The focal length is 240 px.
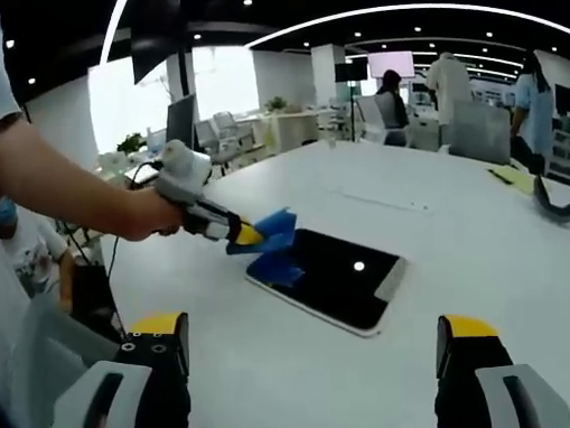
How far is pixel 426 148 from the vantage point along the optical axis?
2.316 metres

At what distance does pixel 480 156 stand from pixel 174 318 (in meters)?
1.773

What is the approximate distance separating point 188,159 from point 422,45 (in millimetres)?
6990

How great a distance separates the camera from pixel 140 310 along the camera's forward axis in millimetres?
320

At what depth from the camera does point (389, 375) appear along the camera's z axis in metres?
0.190

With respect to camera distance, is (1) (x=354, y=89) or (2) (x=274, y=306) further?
(1) (x=354, y=89)

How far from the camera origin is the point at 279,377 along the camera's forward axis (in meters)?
0.216

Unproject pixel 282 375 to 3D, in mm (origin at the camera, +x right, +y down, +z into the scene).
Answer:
(-5, 179, 217)

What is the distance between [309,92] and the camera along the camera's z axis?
20.326 feet

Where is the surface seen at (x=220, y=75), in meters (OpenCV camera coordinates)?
(-1.496, -3.067, 4.476)

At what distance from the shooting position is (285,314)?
299 millimetres

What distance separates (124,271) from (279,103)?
4.669m

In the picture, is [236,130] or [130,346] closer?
[130,346]

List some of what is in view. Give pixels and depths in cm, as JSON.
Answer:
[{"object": "cloth", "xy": [276, 234], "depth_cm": 38.4}]

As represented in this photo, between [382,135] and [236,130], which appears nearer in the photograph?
[382,135]

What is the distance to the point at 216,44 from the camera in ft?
13.566

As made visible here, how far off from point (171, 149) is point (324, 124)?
15.985 feet

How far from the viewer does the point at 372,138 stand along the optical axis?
2182mm
